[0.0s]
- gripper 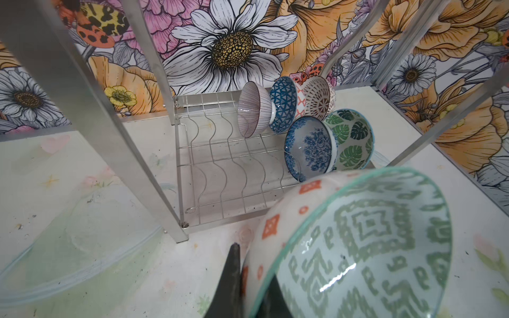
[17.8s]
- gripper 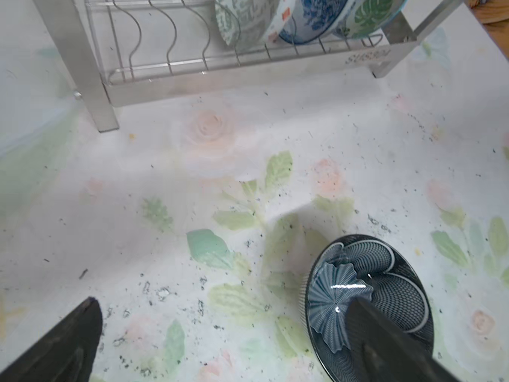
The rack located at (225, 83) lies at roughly 250 mm from the camera.
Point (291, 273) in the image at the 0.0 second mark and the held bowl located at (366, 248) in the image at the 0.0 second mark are 53 mm apart.
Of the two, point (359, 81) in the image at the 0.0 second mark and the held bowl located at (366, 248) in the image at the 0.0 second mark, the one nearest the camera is the held bowl located at (366, 248) in the image at the 0.0 second mark.
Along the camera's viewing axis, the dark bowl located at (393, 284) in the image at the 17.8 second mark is 257 mm out.
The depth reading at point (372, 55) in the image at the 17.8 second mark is 310 mm.
